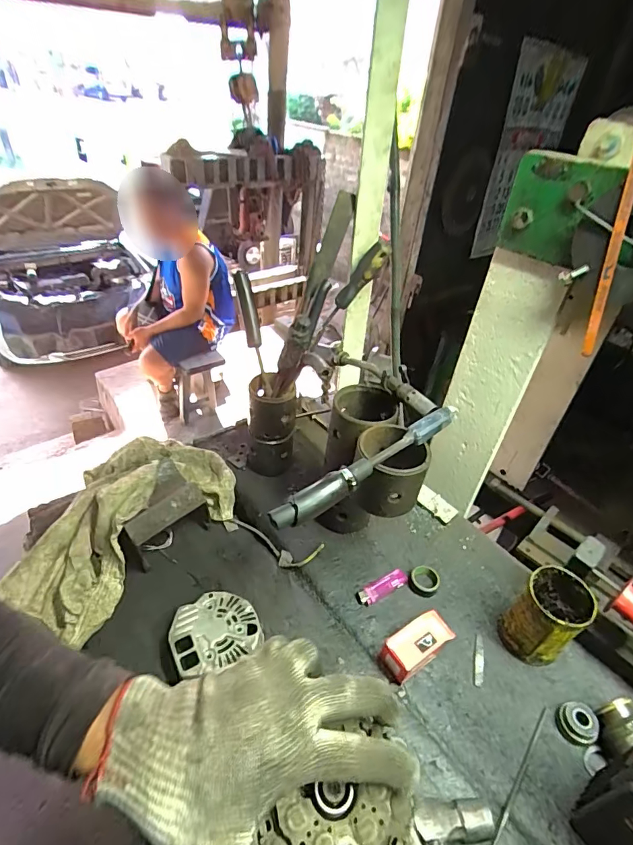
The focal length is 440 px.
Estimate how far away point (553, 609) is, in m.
0.514
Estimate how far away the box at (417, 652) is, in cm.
54.3
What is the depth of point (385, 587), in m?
0.613
